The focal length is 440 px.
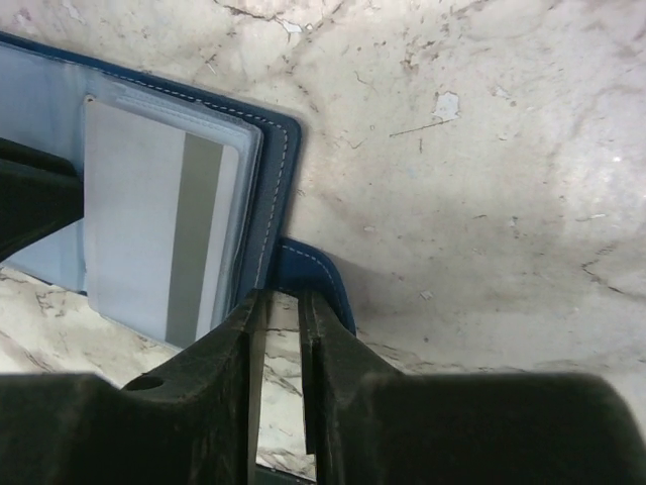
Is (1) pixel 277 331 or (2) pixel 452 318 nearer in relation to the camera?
(2) pixel 452 318

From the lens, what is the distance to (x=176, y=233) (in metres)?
0.148

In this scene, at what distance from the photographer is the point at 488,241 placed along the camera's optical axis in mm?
130

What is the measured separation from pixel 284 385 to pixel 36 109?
14.1 centimetres

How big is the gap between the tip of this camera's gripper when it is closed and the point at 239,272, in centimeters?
1.8

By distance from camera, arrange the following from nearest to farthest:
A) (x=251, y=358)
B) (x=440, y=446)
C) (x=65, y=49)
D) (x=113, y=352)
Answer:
(x=440, y=446)
(x=251, y=358)
(x=65, y=49)
(x=113, y=352)

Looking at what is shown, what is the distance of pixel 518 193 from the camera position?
0.122 metres

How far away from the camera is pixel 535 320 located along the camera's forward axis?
0.443 feet

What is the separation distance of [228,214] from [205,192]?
1.0 centimetres

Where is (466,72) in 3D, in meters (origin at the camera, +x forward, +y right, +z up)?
(0.114, 0.037, 0.044)

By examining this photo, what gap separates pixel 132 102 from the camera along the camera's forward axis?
138 millimetres

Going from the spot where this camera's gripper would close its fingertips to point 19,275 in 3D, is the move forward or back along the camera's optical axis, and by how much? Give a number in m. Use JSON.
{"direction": "forward", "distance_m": 0.060}

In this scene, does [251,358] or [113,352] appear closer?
[251,358]

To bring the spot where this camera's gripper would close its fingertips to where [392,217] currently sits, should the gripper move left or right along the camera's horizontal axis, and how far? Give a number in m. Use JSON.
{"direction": "right", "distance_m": 0.035}

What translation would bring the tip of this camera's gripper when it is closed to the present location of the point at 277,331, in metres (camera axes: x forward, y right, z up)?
(0.022, -0.005, -0.016)

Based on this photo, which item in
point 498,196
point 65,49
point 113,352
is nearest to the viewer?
point 498,196

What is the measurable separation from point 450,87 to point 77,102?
0.123m

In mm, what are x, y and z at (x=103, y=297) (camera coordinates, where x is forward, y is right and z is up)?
(172, -89, -22)

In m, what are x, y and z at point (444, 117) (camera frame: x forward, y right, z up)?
(0.120, 0.033, 0.034)

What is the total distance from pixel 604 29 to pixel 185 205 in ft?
0.403

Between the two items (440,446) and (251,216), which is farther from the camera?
(251,216)

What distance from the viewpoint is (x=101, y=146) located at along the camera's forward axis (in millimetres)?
145

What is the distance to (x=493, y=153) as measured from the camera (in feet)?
0.394

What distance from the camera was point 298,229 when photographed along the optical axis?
0.487 ft

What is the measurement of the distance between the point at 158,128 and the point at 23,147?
5.5cm

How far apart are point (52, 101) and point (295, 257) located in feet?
0.336

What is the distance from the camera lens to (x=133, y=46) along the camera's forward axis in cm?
14.1
